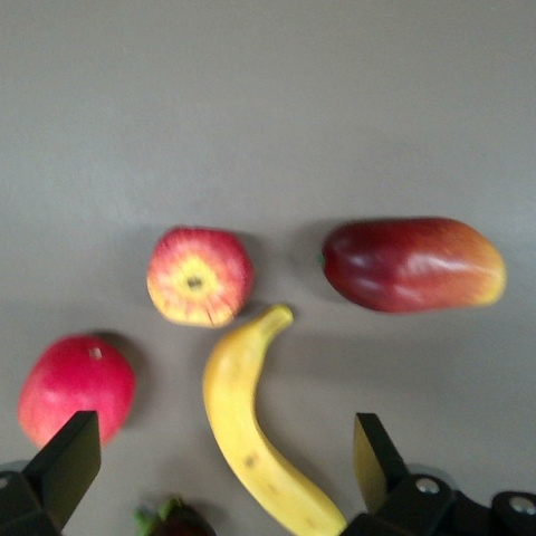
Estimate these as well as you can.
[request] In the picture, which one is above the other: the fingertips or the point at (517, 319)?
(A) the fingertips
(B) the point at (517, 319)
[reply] B
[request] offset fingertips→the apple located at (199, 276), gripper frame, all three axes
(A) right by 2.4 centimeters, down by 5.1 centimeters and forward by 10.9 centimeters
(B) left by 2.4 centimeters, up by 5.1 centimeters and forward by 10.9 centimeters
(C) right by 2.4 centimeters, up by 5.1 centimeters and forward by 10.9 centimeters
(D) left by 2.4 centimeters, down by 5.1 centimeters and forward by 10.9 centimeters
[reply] B
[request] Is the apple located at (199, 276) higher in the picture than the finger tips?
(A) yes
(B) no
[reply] A
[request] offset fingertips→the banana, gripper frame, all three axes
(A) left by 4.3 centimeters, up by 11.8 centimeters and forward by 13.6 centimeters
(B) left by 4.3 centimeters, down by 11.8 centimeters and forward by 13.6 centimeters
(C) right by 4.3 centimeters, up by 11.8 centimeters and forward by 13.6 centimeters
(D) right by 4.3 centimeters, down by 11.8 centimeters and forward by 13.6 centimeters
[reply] D
